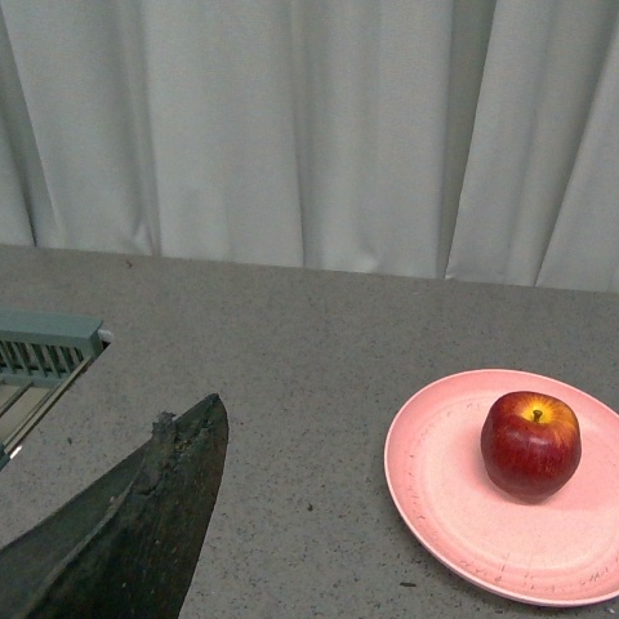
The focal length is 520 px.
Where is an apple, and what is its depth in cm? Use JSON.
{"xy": [531, 445], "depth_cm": 37.4}
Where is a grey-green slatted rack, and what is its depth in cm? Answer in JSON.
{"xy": [35, 350], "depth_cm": 59.6}
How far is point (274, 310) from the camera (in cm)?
63.7
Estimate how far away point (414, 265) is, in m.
0.715
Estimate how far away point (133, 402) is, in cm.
49.6
